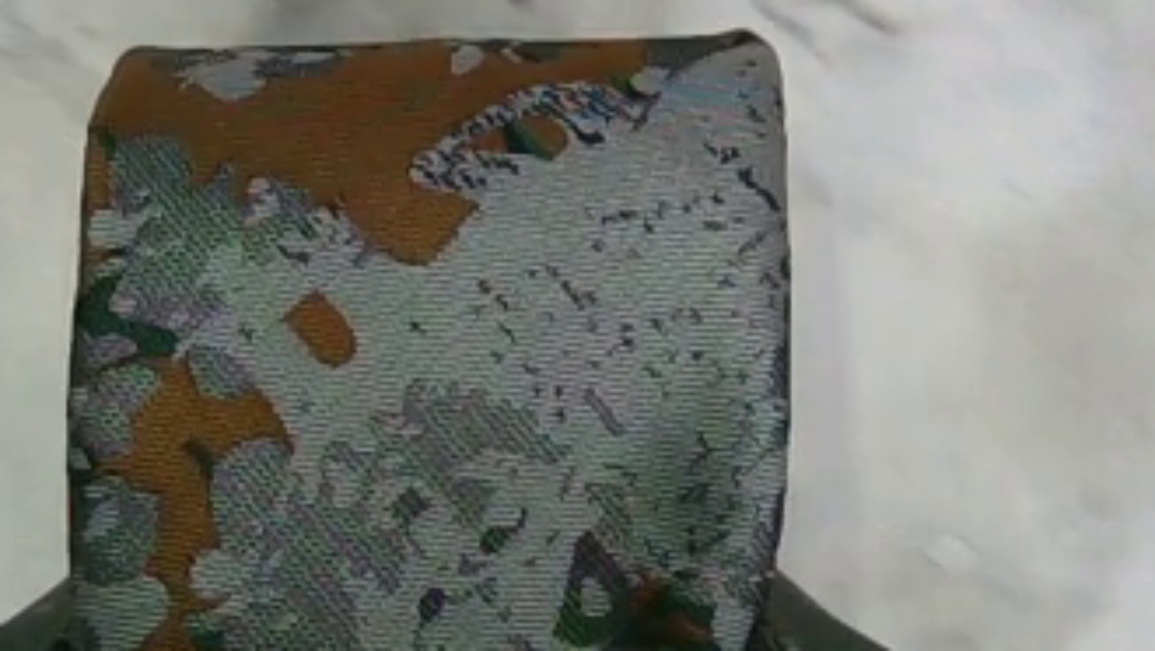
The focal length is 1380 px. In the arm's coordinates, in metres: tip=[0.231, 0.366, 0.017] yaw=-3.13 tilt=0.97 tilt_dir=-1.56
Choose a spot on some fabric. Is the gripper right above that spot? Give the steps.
Fabric: pixel (428, 400)
Spot straight below the gripper: (436, 546)
Offset right in the image ≈ 0.002 m
Offset up in the image ≈ 0.012 m
Image right, in the arm's axes = (cos(yaw), sin(yaw)) = (cos(-3.13), sin(-3.13)) = (-1.000, -0.012)
Image up, in the arm's axes = (-sin(yaw), cos(yaw)) = (0.012, -1.000)
Move = offset right × image right + offset up × image up = 0.002 × (-1.000, -0.012) + 0.012 × (0.012, -1.000) = (-0.002, -0.012) m
Target = tip + move = (0.231, 0.366) + (-0.002, -0.012) = (0.229, 0.354) m
Length of the move = √((-0.002)² + (-0.012)²) = 0.012 m
Lined up (within 0.02 m)? 0.012 < 0.02, so yes
